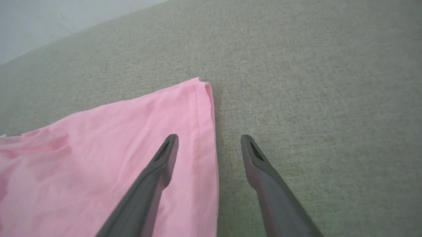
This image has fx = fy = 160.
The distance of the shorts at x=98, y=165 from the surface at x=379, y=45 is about 10.5 inches.
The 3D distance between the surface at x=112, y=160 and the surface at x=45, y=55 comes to 12.6 inches.
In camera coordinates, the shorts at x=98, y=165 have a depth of 5.1 inches.
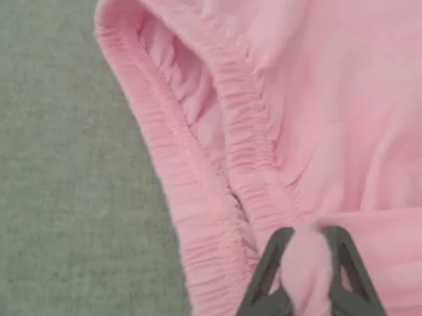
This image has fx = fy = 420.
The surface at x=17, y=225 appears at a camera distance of 5.7 inches.
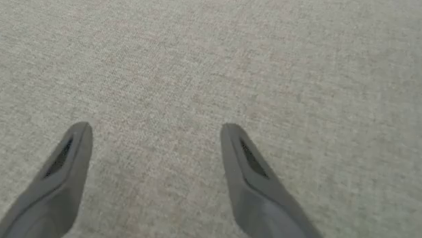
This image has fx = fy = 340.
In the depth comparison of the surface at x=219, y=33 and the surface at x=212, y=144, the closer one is the surface at x=212, y=144.
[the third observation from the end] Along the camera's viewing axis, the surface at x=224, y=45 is 7.0 inches out.
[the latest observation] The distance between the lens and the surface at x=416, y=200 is 4.4 inches.
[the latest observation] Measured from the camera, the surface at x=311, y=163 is 4.7 inches away.
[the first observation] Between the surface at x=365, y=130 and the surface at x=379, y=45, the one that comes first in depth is the surface at x=365, y=130.
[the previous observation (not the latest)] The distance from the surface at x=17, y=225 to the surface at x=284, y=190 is 3.3 inches.
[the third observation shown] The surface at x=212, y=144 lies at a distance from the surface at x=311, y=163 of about 1.3 inches.
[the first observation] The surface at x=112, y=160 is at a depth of 5.1 inches.
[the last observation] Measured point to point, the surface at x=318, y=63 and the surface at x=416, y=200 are 2.7 inches apart.
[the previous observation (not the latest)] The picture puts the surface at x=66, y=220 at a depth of 5.8 inches.
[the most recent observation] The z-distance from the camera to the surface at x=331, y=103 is 5.5 inches.
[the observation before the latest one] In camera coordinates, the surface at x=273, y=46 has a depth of 7.3 inches.
